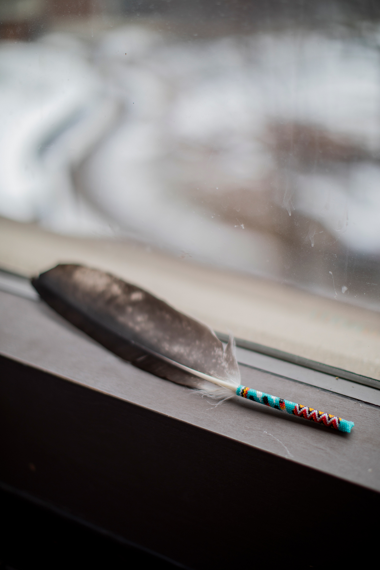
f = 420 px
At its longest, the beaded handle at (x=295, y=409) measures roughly 88mm.
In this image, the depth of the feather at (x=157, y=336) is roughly 364mm.
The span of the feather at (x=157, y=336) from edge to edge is 61mm.
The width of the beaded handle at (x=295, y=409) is 9mm.
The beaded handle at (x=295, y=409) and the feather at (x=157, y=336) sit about 131mm from each other.
